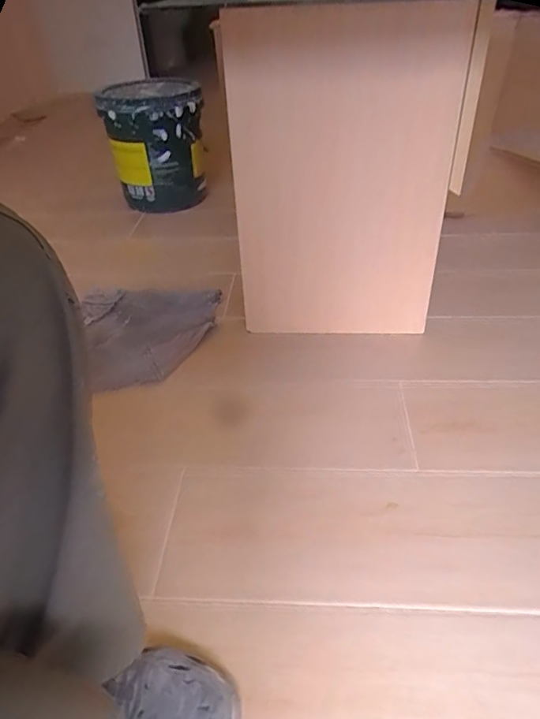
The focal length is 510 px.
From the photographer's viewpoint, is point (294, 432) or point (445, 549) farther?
point (294, 432)

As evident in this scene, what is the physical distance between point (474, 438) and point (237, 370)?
0.44 m

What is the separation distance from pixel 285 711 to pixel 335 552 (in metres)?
0.19

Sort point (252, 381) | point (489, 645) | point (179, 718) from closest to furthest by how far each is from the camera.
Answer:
point (179, 718) < point (489, 645) < point (252, 381)

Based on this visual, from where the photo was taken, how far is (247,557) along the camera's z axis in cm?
66.3

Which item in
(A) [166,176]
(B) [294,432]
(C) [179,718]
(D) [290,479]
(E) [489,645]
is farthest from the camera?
(A) [166,176]

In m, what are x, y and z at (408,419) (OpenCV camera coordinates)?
(0.225, 0.097, 0.834)

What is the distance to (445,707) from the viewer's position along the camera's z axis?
0.51 m

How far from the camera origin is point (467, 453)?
771 mm

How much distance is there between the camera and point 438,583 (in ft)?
2.02

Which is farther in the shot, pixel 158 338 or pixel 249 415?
pixel 158 338

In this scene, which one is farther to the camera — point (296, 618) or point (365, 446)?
point (365, 446)

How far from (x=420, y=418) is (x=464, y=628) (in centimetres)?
33.4

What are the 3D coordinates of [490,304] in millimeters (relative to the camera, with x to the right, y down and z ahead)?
(512, -127, 1191)

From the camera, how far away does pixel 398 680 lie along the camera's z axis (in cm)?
53.8

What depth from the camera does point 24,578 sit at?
0.37m

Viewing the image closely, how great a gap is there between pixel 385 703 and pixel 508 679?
0.13 m

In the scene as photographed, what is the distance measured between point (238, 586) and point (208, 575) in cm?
4.1

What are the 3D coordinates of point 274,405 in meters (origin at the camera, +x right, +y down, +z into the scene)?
(0.008, 0.082, 0.917)

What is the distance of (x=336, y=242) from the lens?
1.05m

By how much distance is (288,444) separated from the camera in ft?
2.69

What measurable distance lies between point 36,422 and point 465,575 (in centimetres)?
54.7

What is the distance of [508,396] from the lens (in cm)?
87.4
